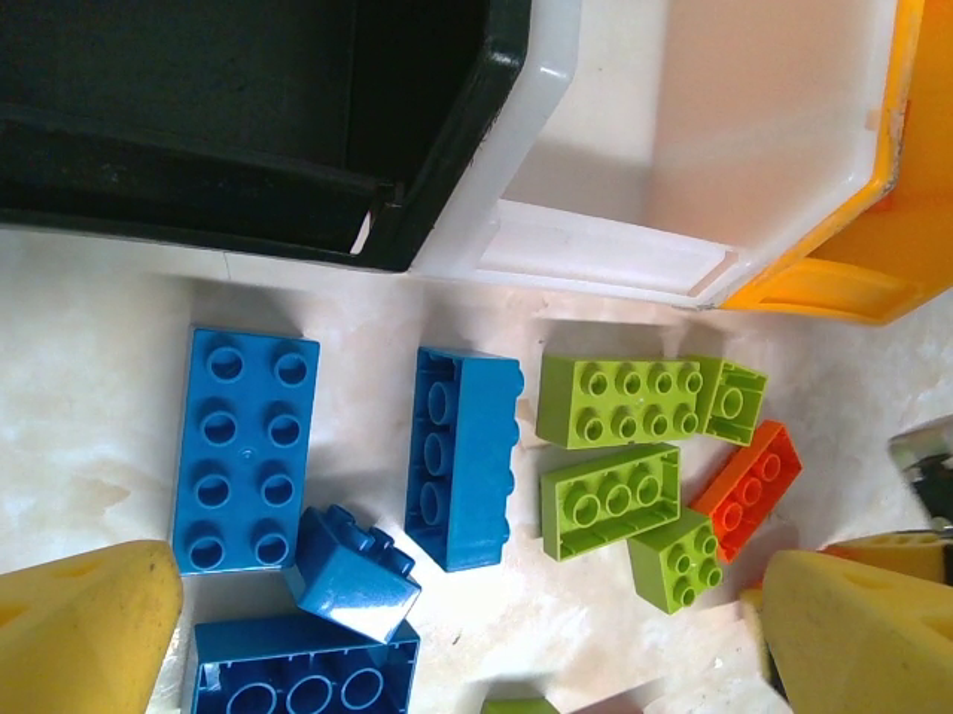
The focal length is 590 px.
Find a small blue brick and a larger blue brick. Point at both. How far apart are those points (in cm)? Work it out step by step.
Small blue brick: at (349, 579), depth ≈ 15.7 cm
Larger blue brick: at (249, 393), depth ≈ 15.1 cm
Gap across the image ≈ 5.6 cm
Depth gap = 15.7 - 15.1 = 0.6 cm
Distance = √(gap across the image² + depth gap²) = √(5.6² + 0.6²) = 5.6 cm
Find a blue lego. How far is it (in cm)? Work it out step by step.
Location: (292, 662)
Edge pixels: (191, 664), (414, 664)
Span in pixels = 414 - 191 = 223 px
Physical span ≈ 6.4 cm
Depth = focal length × physical span / span in pixels = 590 × 6.4 / 223 = 16.9 cm
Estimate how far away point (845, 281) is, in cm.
23.2
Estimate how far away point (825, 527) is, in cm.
32.7
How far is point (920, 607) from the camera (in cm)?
7.1
